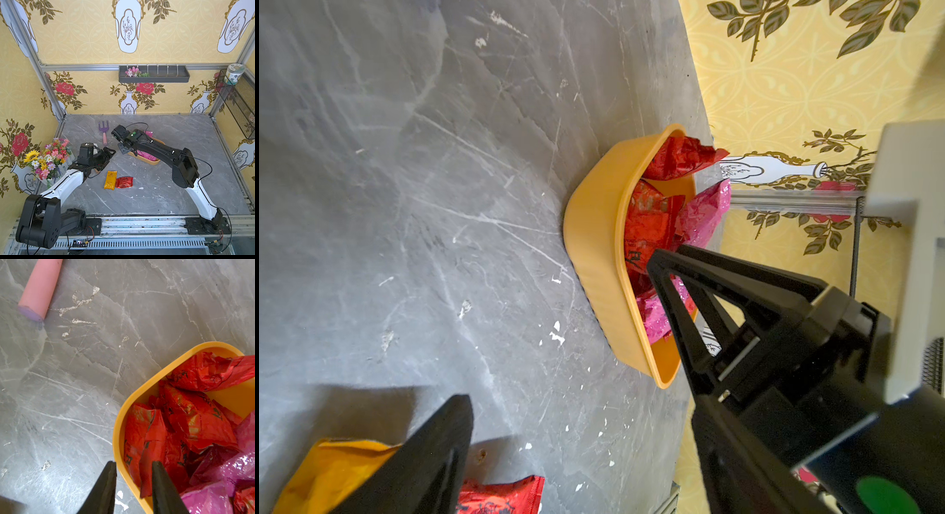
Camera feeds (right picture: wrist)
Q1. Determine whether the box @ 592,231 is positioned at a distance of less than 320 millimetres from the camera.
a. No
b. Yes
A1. b.

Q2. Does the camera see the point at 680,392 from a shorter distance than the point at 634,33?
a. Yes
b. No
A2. b.

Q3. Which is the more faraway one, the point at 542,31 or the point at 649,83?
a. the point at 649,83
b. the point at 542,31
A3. a.

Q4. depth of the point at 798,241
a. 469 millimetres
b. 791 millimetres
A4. b.

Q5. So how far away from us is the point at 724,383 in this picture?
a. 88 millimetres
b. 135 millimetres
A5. b.

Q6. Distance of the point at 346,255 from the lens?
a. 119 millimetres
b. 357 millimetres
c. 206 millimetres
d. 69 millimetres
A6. a.

